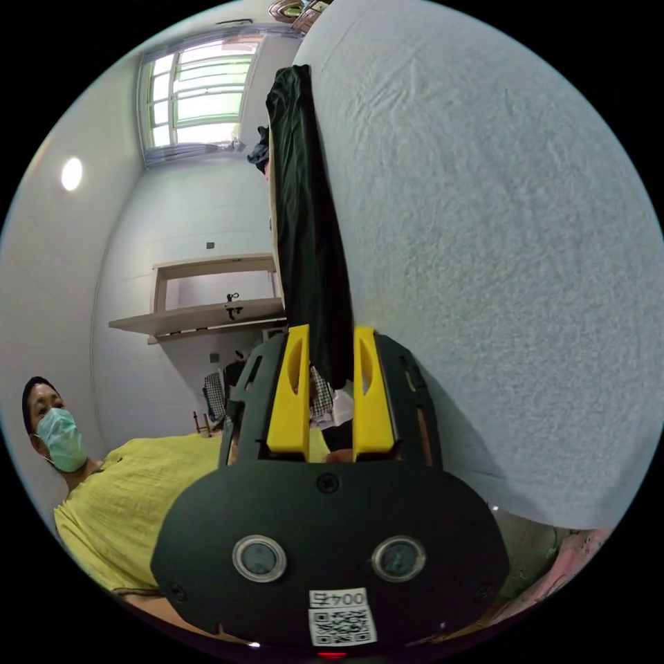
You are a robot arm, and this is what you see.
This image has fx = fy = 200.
the spot at column 185, row 240 distance from lens:
108.3 in.
viewer distance to the spot at column 456, row 222:
5.3 in.
which farther the spot at column 200, row 263 or the spot at column 464, row 320:
The spot at column 200, row 263.
the spot at column 456, row 312 z distance from camera:
6.1 in.
the spot at column 306, row 261 distance from lens:
17.6 in.
the spot at column 370, row 178 distance to camera:
8.6 in.
